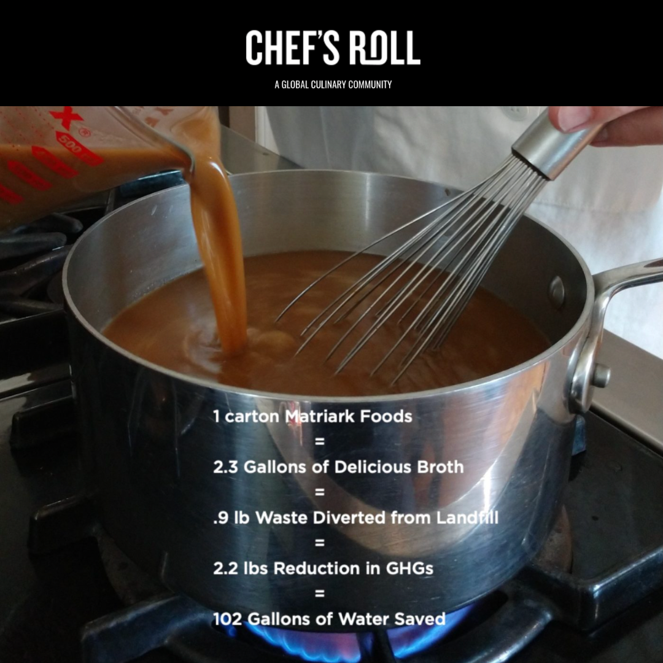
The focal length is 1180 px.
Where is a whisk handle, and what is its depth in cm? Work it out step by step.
Pixel: (551, 146)
Opposite edges: (512, 150), (602, 127)
Size in the image = √((602 − 512)² + (150 − 127)²) = 93 px
Real size ≈ 3.7 cm
Depth = focal length × real size ÷ size in the image = 1180 × 3.7 ÷ 93 = 46.9 cm
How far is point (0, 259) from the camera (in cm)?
62.4
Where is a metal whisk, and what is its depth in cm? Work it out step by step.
Pixel: (447, 253)
Opposite edges: (328, 358), (598, 127)
Size in the image = √((598 − 328)² + (358 − 127)²) = 355 px
Real size ≈ 15.8 cm
Depth = focal length × real size ÷ size in the image = 1180 × 15.8 ÷ 355 = 52.5 cm
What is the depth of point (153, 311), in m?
0.569
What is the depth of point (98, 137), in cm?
48.5
